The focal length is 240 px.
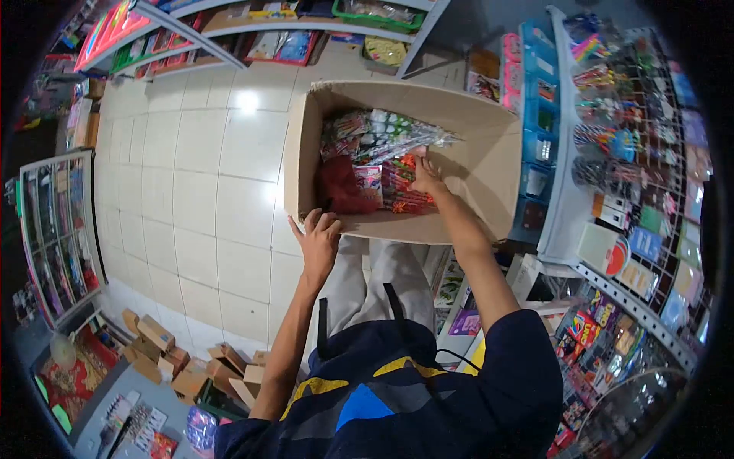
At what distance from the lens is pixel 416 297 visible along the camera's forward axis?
62.1 centimetres

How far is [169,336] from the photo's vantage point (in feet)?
4.745

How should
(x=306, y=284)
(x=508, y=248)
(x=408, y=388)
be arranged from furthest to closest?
1. (x=508, y=248)
2. (x=306, y=284)
3. (x=408, y=388)

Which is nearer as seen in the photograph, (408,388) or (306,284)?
(408,388)

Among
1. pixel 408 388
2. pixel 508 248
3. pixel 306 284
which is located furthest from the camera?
pixel 508 248

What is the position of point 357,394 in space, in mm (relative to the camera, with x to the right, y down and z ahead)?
(-3, 215, 261)

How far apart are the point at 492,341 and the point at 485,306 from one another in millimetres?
55

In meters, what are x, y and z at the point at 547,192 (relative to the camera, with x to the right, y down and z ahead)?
(0.652, -0.143, 0.618)

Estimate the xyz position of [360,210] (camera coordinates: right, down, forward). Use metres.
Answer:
(0.002, -0.062, 0.630)

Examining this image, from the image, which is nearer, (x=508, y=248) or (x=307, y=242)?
(x=307, y=242)

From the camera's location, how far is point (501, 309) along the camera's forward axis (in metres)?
0.245

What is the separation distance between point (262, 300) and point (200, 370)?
1.028 meters

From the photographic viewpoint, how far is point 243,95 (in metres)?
1.031

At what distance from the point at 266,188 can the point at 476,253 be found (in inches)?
45.16

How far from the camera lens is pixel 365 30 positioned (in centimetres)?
58.4

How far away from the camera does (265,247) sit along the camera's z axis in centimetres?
130.8

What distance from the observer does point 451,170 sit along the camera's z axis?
76.4cm

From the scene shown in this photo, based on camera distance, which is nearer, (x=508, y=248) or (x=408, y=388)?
(x=408, y=388)

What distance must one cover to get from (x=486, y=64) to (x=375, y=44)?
586mm

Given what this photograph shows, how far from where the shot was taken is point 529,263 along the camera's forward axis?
0.574m

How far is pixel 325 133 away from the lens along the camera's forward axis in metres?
0.640

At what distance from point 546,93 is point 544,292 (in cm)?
66.7

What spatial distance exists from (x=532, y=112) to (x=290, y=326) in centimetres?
89.0
